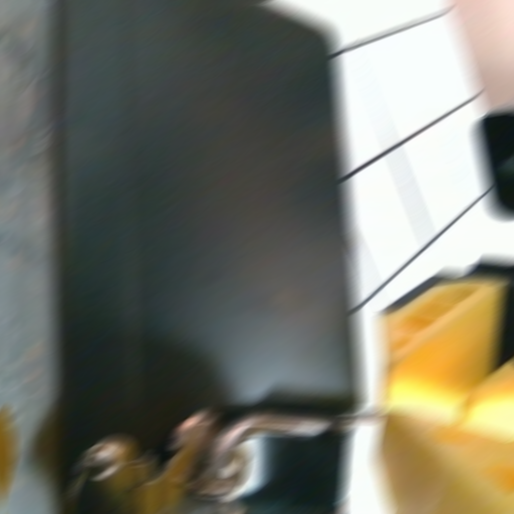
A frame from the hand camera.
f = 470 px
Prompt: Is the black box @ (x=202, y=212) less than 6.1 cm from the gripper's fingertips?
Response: yes

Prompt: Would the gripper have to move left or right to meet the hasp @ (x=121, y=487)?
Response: left

